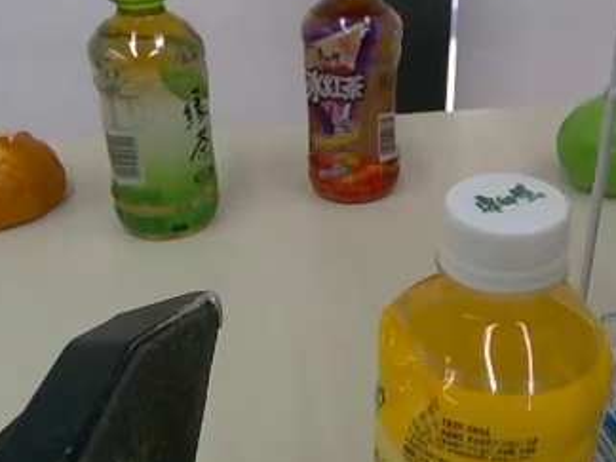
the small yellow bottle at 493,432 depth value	17 centimetres
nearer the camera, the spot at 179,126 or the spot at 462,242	the spot at 462,242
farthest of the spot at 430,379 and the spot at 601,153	the spot at 601,153
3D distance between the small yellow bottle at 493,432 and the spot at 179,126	32 centimetres
